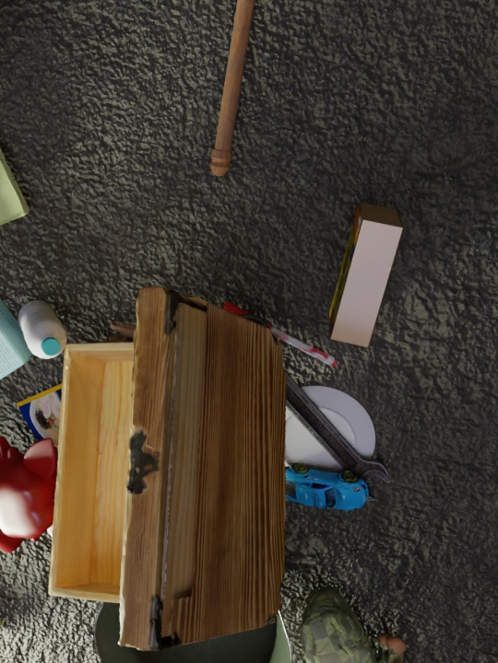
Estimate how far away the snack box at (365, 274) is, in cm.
87.3
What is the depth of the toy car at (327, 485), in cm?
98.0
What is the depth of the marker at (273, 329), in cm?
95.5
